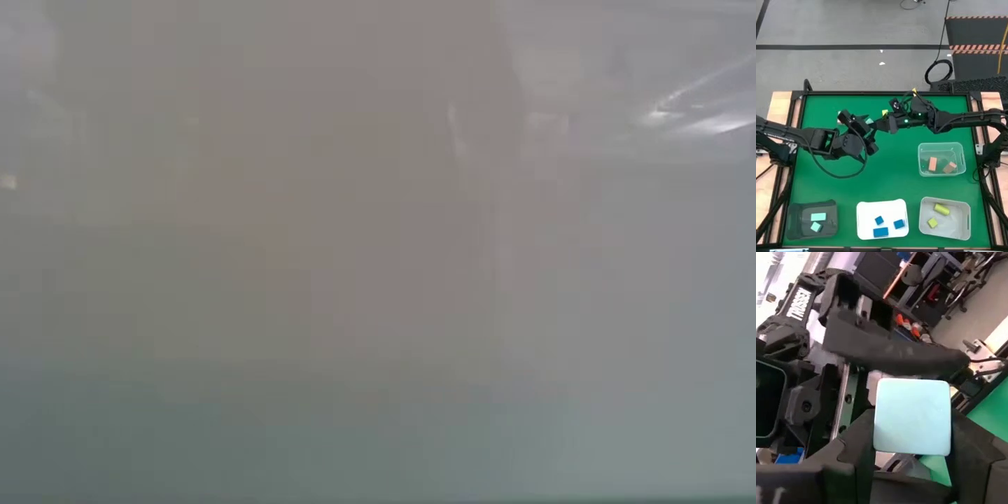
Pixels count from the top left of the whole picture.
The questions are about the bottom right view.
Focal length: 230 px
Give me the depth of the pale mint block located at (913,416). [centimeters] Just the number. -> 9.0
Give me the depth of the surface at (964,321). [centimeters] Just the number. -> 275.4
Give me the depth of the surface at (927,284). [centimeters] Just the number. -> 333.7
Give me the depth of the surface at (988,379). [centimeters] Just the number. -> 50.7
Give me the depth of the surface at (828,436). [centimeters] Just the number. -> 14.1
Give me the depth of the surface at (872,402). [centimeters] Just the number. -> 15.1
